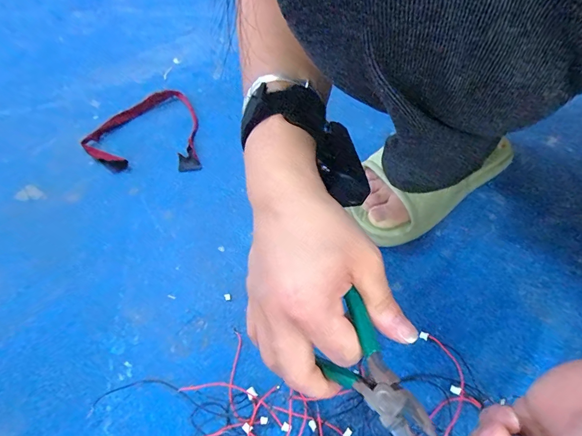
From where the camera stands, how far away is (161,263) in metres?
0.394

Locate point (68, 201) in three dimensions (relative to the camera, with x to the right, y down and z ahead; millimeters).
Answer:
(-279, -21, 445)

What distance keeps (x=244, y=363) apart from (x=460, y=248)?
0.850 ft

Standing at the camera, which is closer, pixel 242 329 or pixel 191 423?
pixel 191 423

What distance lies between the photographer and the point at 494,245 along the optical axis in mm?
394

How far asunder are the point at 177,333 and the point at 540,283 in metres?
0.368

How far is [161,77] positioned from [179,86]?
0.153 ft

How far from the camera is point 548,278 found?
368 mm

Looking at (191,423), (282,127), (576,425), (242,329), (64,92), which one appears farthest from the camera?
(64,92)

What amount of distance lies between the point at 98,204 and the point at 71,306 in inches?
5.37

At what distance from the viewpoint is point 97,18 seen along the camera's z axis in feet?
2.462

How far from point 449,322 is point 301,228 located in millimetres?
230

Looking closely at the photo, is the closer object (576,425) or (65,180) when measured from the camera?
(576,425)

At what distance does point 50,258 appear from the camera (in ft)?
1.291

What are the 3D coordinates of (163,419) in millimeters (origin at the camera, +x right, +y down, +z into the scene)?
(-107, 169, 297)

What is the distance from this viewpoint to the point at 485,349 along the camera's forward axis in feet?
1.059

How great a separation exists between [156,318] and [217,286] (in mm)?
66

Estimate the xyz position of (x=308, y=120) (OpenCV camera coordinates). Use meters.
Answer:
(0.011, -0.063, 0.231)

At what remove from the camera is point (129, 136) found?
1.679ft

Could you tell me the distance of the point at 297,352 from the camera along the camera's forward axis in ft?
0.635

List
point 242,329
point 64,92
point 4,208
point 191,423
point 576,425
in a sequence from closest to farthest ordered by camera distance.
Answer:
point 576,425 < point 191,423 < point 242,329 < point 4,208 < point 64,92

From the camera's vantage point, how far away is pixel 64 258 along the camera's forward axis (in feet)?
1.297

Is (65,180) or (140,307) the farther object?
(65,180)
